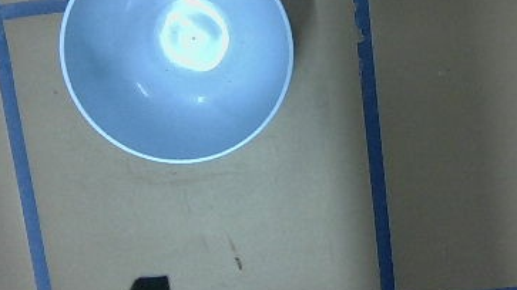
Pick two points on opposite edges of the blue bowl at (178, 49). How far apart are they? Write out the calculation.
Real span ~ 13.5 cm
Opposite edges: (60, 49), (292, 49)
Span in pixels = 292 - 60 = 232 px
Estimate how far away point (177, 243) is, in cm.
46.3
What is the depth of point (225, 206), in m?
0.46
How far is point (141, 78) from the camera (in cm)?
43.2
